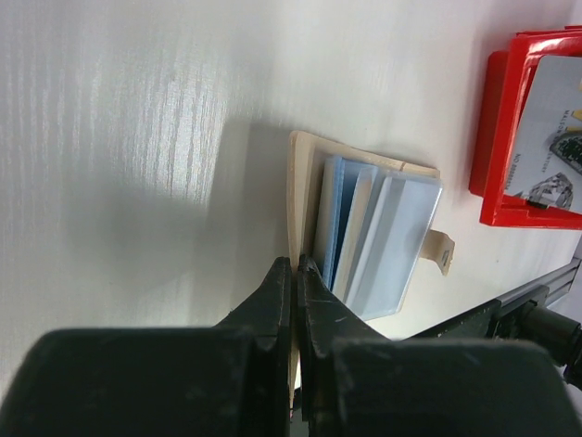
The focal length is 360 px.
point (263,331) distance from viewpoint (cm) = 7.4
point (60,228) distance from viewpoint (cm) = 11.0
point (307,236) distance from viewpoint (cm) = 15.5
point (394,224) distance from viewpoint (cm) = 20.4
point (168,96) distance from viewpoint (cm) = 11.7
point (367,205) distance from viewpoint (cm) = 18.5
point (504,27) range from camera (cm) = 23.8
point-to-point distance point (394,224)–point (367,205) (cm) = 2.9
